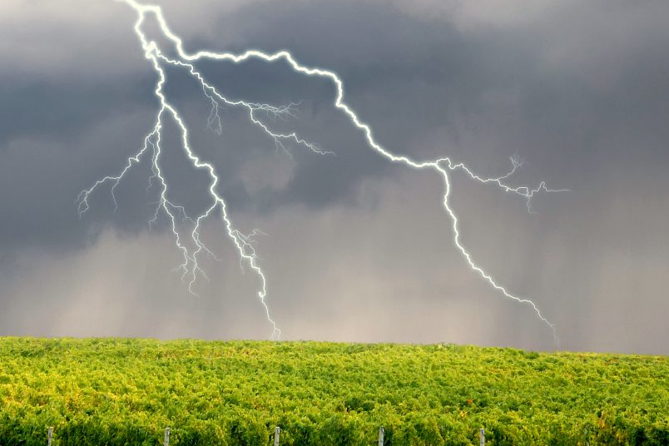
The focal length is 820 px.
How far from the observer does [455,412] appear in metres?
37.0

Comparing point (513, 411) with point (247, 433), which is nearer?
point (247, 433)

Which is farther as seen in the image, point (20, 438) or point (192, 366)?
point (192, 366)

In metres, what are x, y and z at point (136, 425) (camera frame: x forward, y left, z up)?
(25.77, 6.28, -6.41)

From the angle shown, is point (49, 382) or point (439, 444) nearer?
point (439, 444)

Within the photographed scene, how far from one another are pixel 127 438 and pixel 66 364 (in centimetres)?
3174

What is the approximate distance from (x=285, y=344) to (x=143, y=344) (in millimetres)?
13189

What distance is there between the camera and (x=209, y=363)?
58.3m

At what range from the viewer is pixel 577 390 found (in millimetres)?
47721

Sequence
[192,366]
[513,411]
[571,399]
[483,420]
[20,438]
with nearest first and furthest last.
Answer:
[20,438] < [483,420] < [513,411] < [571,399] < [192,366]

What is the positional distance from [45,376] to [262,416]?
2060 centimetres

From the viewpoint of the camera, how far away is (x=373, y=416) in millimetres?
32076

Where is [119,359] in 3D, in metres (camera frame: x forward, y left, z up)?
(60.69, 16.02, -10.21)

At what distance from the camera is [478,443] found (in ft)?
89.0

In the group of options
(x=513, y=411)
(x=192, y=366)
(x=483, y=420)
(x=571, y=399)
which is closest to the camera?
(x=483, y=420)

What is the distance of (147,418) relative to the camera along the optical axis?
94.4 feet

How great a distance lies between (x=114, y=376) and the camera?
4673cm

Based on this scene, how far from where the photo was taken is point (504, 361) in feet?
201

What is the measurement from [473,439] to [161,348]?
4621 cm

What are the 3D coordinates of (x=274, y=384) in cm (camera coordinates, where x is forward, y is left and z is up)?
(4650, 344, -924)

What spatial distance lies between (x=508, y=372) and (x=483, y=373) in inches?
66.3

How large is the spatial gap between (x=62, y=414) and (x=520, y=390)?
2729 centimetres

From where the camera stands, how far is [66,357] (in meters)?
61.8
